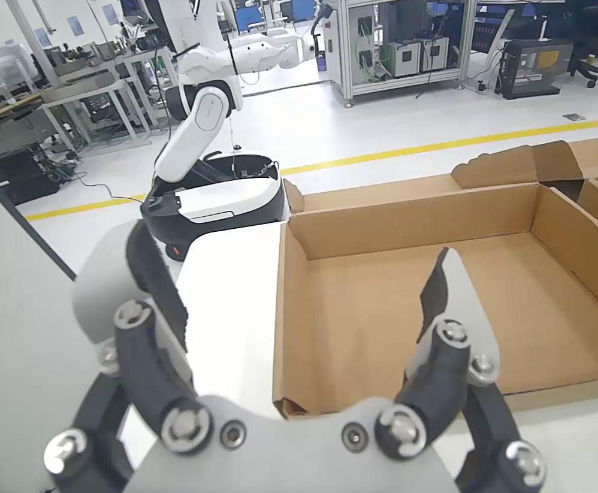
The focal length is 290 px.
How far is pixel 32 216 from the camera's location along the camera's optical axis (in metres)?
2.270

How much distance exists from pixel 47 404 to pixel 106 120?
417.0cm

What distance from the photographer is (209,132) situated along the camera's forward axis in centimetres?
123.1

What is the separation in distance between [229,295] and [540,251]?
1.265 feet

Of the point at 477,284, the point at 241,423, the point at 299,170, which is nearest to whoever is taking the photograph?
the point at 241,423

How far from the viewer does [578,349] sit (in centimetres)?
24.7

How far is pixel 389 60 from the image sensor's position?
106.22 inches

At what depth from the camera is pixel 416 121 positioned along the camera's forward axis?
233.8 cm

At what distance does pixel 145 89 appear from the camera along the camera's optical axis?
3185 millimetres

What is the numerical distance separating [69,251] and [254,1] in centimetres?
475.4

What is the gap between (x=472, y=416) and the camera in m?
0.080

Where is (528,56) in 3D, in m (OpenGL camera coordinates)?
(1.939, 1.604, -2.247)

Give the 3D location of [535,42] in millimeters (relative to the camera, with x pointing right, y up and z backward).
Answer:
(1972, 1686, -2183)

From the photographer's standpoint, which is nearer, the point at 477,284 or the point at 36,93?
the point at 477,284

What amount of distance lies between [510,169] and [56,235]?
2611 mm

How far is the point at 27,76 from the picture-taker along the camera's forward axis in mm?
2819

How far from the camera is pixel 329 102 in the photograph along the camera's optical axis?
2.958m

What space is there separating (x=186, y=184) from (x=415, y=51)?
2553 millimetres

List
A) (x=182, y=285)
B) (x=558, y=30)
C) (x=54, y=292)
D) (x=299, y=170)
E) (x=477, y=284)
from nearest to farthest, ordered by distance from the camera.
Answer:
(x=477, y=284) < (x=182, y=285) < (x=54, y=292) < (x=299, y=170) < (x=558, y=30)

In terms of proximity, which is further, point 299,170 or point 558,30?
point 558,30

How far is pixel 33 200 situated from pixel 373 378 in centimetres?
345.0

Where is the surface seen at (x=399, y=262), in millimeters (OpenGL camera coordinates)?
(125, -20, -361)

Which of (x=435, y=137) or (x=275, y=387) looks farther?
(x=435, y=137)
